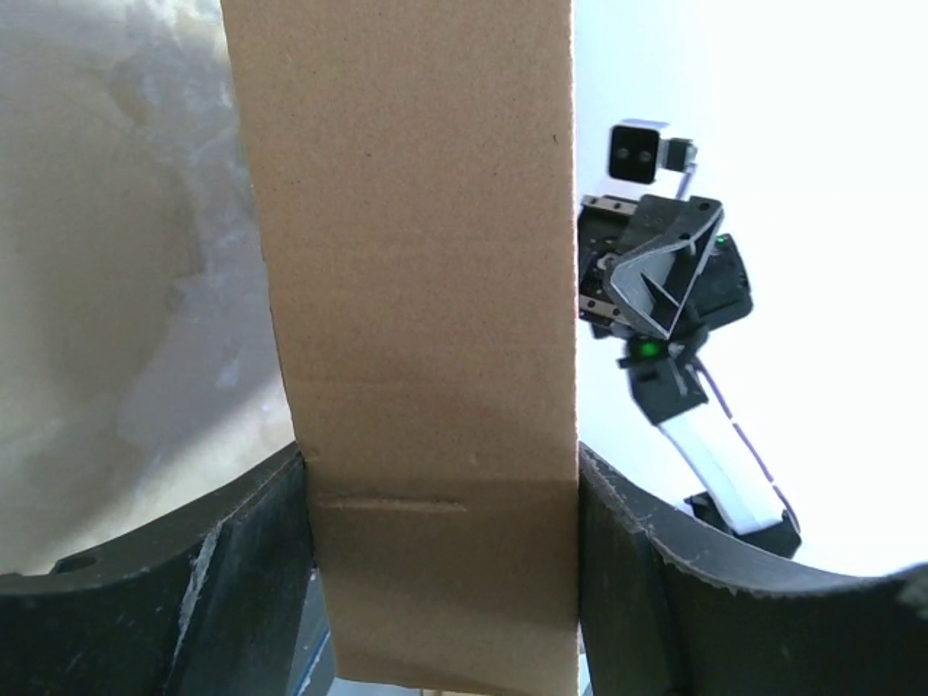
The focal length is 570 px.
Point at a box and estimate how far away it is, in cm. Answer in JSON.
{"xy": [408, 123], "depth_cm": 9.8}
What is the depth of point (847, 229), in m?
0.78
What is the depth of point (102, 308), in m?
0.20
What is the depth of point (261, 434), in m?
0.33
